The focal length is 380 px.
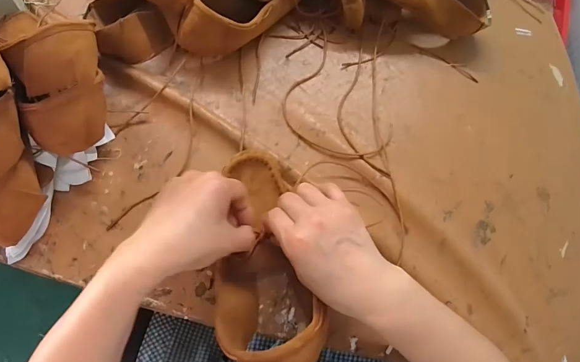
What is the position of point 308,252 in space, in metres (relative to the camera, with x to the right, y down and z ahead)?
(0.016, 0.057, 0.304)

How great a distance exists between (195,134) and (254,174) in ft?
0.284

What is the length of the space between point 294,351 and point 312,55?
1.165 ft

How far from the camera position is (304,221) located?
0.319m

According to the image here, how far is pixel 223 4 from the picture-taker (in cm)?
48.7

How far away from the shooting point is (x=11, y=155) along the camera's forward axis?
300 mm

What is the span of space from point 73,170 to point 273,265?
24.6cm

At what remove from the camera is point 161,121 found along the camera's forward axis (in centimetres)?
42.2

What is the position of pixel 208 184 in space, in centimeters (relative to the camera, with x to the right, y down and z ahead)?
(-6.7, 0.3, 31.0)

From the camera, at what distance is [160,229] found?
0.905 ft

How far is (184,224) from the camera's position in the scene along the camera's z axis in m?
0.283

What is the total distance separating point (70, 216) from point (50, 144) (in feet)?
0.301

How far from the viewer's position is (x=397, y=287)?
11.90 inches

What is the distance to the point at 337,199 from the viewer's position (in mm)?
343

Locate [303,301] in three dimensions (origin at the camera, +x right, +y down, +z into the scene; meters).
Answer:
(0.016, 0.121, 0.375)

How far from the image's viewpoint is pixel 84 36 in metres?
0.317
